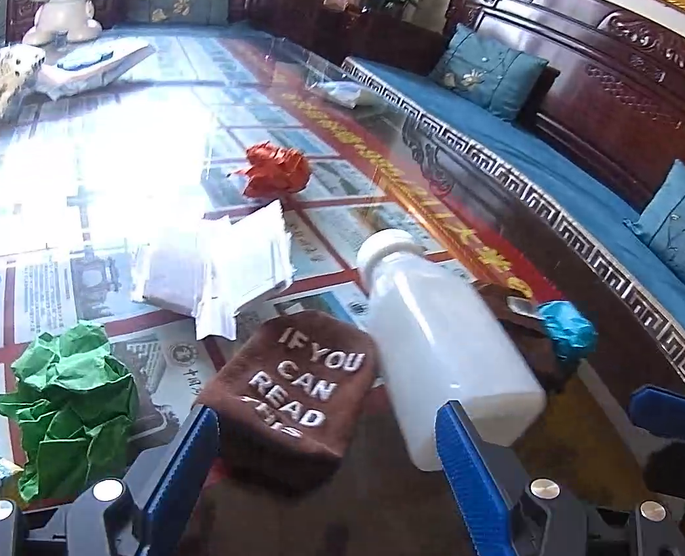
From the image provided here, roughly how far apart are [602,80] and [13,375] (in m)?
1.658

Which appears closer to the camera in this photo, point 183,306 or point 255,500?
point 255,500

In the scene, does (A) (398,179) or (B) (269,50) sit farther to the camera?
(B) (269,50)

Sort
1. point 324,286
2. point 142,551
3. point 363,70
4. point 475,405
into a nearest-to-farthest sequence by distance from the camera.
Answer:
point 142,551 < point 475,405 < point 324,286 < point 363,70

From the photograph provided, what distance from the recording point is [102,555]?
0.157ft

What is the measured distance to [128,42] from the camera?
479mm

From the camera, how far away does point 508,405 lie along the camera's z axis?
13.9 cm

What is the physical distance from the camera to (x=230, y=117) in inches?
16.72

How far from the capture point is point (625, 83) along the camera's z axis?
103.2 centimetres

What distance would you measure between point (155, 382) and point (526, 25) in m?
1.847

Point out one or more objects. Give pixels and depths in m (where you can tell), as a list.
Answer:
- crumpled teal paper (568, 329): 0.232 m
- crumpled green paper (73, 402): 0.115 m
- long glass-topped table (77, 178)
- white plastic bottle (440, 348): 0.153 m
- sofa (542, 173): 0.991 m
- crumpled red paper (276, 169): 0.278 m

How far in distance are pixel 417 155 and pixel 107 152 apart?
357 mm

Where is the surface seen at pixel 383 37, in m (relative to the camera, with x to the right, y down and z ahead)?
(0.182, -1.027, 1.488)

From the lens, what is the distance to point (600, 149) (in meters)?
1.170

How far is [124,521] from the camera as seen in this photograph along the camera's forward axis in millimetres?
62

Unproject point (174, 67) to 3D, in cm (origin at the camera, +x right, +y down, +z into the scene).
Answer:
(-27.7, -36.2, 57.2)

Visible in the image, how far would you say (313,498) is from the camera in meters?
0.145

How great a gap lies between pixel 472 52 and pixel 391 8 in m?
0.619
